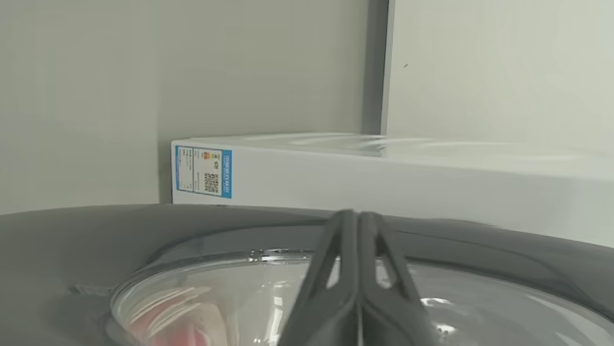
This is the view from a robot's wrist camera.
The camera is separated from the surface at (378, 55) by 99.1 centimetres.
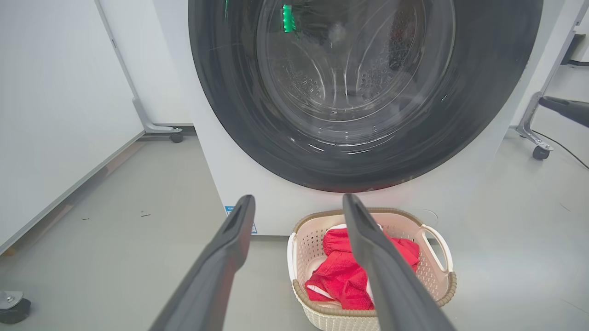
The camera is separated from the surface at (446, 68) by 29.0 centimetres.
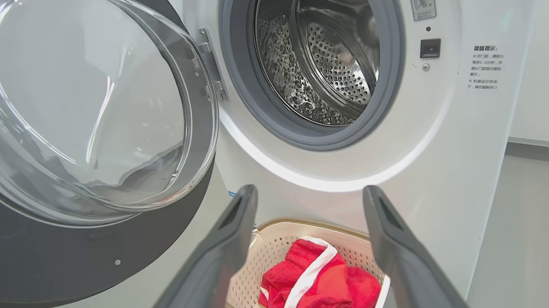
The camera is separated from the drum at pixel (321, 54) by 68.1 centimetres.
